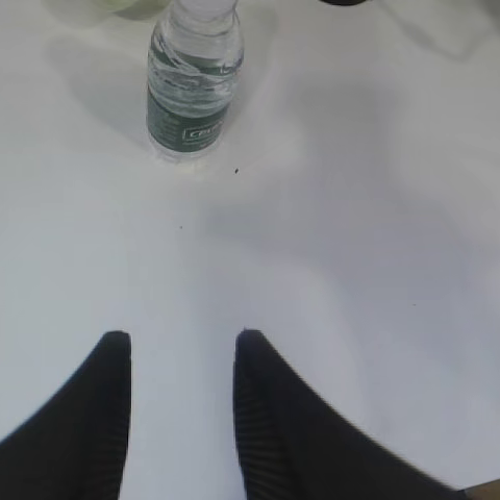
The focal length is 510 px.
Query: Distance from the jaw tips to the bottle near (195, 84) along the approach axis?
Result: 222 mm
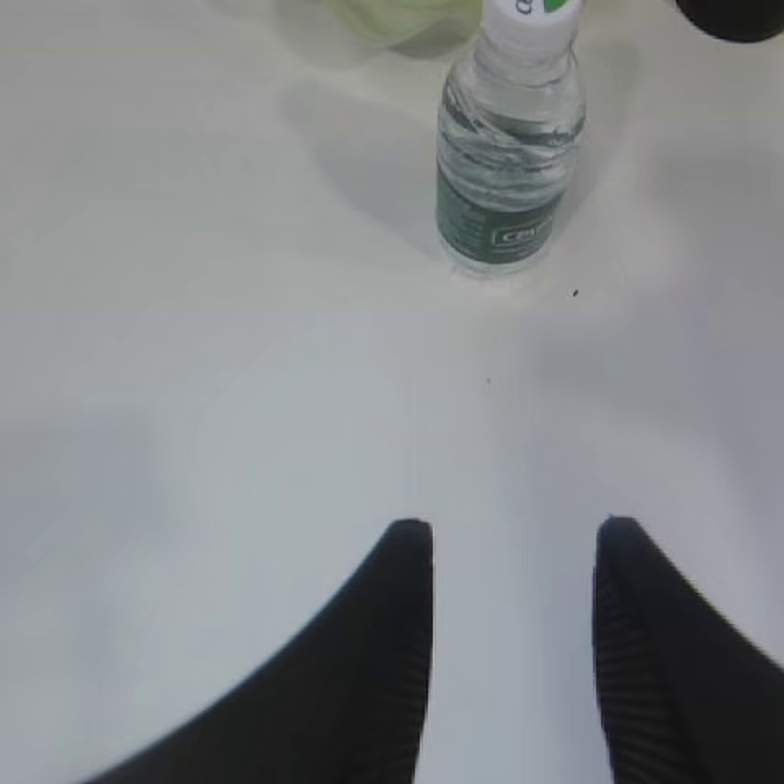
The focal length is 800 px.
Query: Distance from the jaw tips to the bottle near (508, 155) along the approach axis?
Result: 219 mm
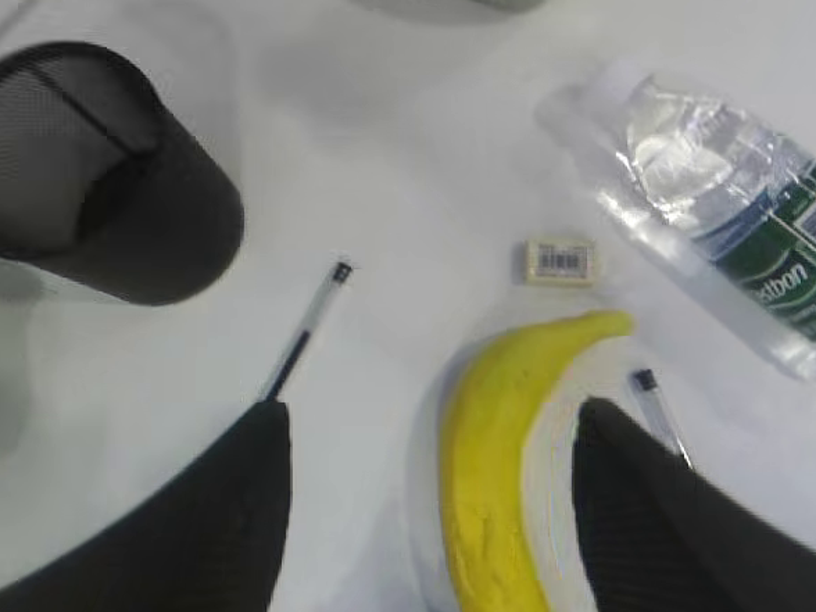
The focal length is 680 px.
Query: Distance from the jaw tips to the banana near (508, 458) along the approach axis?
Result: 129 mm
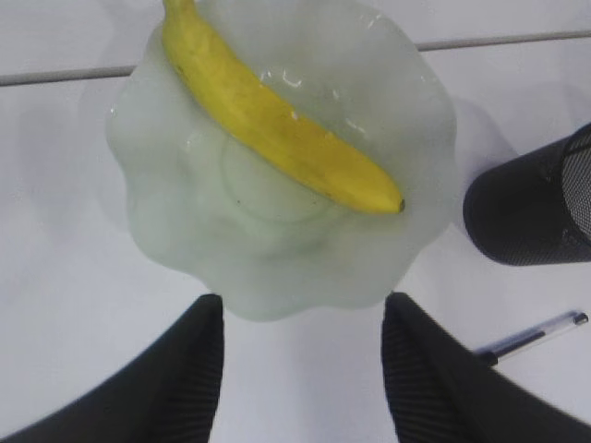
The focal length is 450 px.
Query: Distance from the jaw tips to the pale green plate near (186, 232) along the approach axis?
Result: 176 mm
